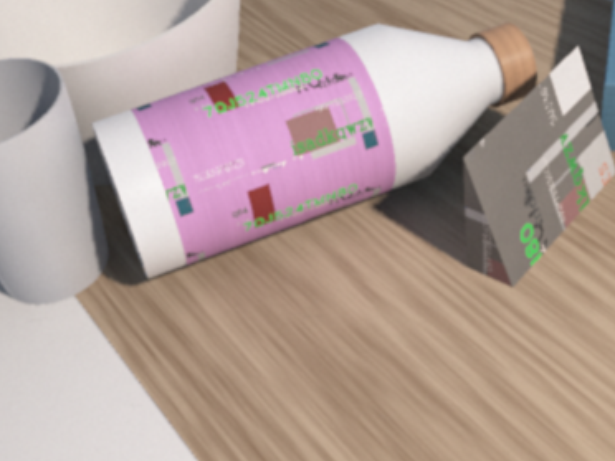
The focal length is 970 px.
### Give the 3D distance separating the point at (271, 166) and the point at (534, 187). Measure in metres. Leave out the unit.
0.091

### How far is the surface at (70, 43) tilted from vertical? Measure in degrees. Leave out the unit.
14

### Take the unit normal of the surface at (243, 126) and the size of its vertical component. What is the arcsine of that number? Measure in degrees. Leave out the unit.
57

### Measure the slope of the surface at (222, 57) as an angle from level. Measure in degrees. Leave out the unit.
78

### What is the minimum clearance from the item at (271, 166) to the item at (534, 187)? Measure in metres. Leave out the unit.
0.016

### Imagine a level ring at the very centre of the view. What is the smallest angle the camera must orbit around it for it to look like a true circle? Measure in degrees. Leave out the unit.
48

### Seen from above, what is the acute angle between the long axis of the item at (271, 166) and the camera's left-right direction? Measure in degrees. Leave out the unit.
22

